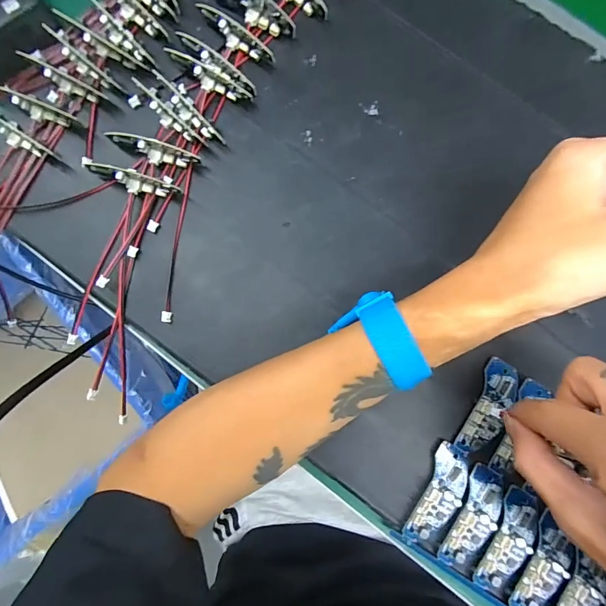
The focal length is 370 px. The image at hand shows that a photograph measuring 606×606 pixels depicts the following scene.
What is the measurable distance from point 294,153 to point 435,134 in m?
0.103

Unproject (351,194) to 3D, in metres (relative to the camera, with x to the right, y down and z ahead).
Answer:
(0.035, -0.077, 0.266)

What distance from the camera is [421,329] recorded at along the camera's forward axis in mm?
172

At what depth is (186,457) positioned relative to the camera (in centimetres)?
19.9

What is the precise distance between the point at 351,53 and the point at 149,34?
0.485 ft

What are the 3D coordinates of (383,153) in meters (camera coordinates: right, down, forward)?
(0.058, -0.108, 0.270)

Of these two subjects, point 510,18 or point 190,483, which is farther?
point 510,18

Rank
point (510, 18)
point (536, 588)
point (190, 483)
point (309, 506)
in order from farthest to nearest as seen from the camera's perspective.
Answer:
point (309, 506), point (510, 18), point (536, 588), point (190, 483)

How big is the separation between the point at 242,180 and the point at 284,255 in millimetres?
63

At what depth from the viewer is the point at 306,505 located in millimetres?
411

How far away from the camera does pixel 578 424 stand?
159 mm

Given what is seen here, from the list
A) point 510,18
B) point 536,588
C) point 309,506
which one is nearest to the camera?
point 536,588

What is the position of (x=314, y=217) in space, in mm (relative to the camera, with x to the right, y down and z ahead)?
(8, -61, 266)

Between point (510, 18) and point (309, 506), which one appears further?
point (309, 506)

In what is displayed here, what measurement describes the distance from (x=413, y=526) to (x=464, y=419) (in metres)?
0.076

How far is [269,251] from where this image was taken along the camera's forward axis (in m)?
0.262

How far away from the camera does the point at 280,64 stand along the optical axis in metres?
0.274

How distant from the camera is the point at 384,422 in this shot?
0.254 metres

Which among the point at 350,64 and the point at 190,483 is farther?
the point at 350,64

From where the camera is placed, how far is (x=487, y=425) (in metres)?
0.244

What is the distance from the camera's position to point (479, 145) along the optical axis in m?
0.268

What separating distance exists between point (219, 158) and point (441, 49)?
182 mm

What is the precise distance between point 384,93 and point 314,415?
23.3 cm
